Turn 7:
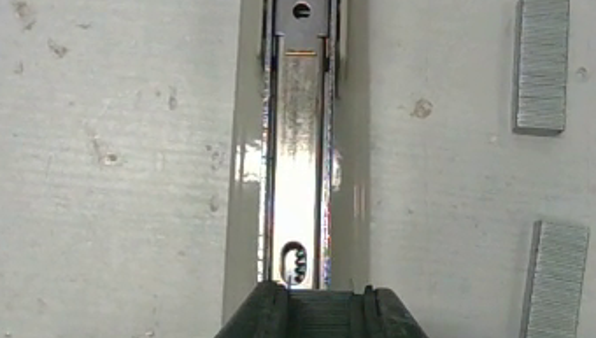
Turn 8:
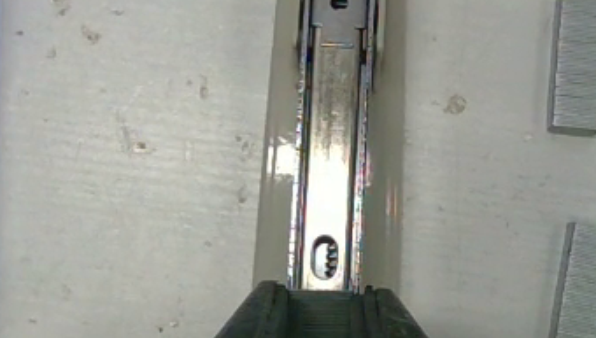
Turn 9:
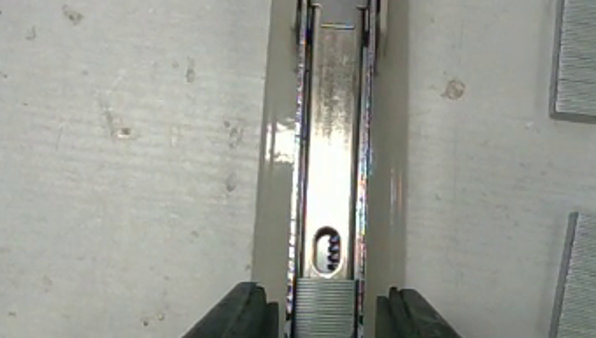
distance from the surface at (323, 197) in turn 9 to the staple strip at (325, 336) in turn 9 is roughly three centimetres
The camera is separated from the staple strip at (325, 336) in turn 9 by fifteen centimetres.
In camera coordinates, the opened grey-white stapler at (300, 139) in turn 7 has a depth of seventeen centimetres.
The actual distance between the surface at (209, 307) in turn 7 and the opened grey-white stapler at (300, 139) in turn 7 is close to five centimetres.
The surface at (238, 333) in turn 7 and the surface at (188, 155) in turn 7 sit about nine centimetres from each other.
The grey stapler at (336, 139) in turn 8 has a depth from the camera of seventeen centimetres.
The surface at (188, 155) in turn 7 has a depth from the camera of twenty centimetres.
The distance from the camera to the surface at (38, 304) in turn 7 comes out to nineteen centimetres.
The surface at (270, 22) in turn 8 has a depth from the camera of twenty centimetres.
